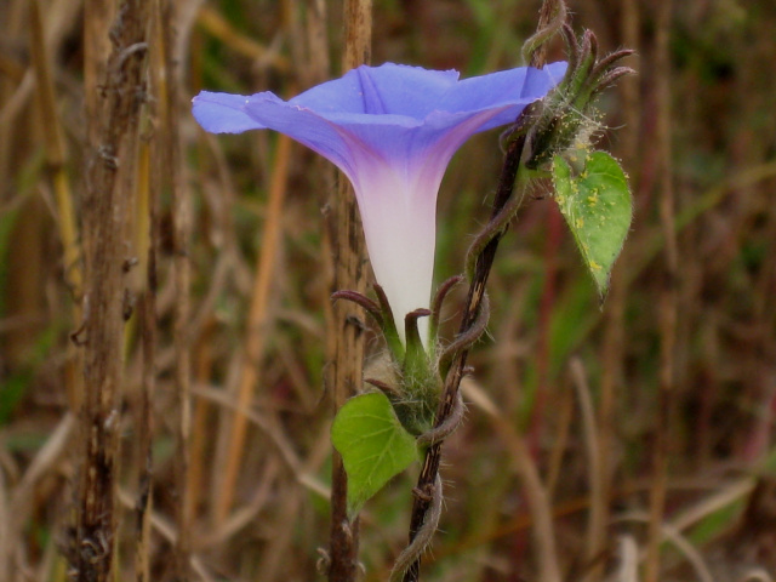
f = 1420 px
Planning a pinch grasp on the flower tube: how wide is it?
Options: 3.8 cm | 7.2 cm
3.8 cm
